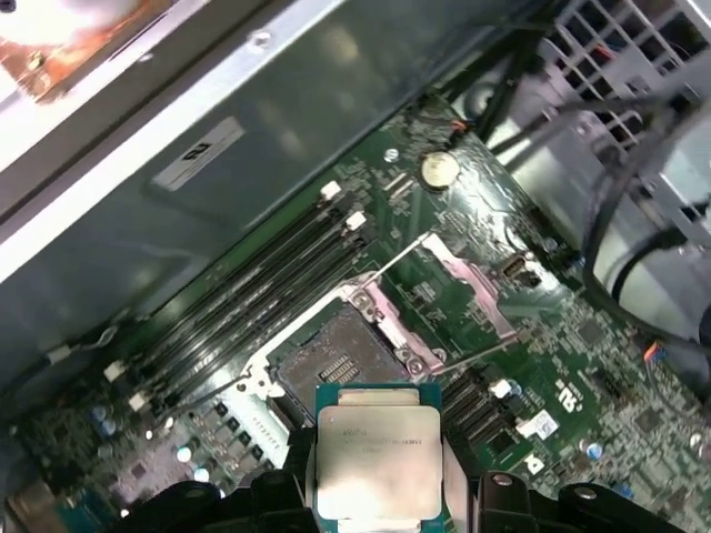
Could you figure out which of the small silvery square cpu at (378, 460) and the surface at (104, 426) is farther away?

The surface at (104, 426)

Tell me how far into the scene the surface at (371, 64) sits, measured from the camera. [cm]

16.0 centimeters

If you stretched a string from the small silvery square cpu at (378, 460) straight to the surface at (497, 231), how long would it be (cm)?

14.7 centimeters

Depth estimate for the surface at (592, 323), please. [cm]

24.2 centimeters

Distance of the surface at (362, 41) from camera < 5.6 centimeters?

No

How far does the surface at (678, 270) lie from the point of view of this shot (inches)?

10.1 inches

